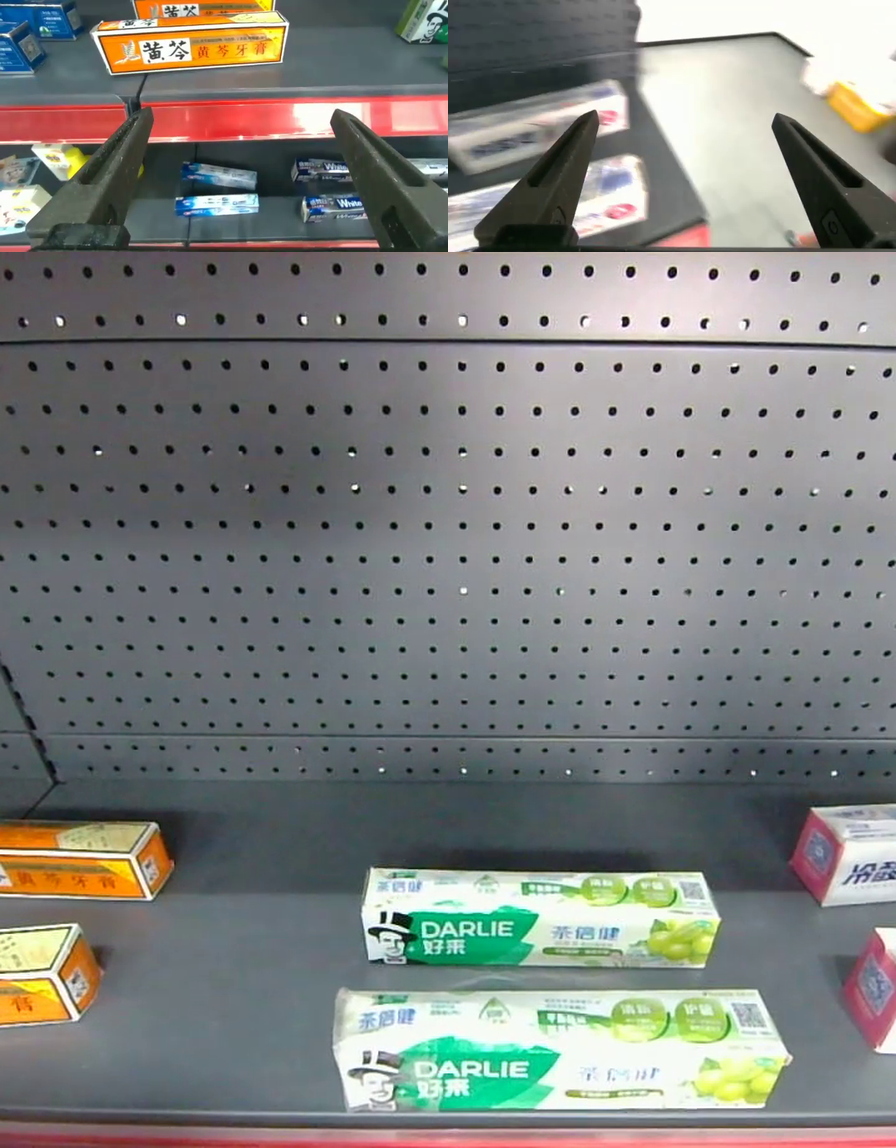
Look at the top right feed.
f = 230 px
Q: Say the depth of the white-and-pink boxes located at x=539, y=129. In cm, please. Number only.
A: 25.9
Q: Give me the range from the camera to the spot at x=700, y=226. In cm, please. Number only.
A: 27.0
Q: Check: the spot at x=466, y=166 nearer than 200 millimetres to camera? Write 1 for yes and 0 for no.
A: 0
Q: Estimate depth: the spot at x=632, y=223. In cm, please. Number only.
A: 25.1
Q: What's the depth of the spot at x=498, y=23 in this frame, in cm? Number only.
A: 27.7
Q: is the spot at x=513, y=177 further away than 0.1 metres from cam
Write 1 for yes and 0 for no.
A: 1
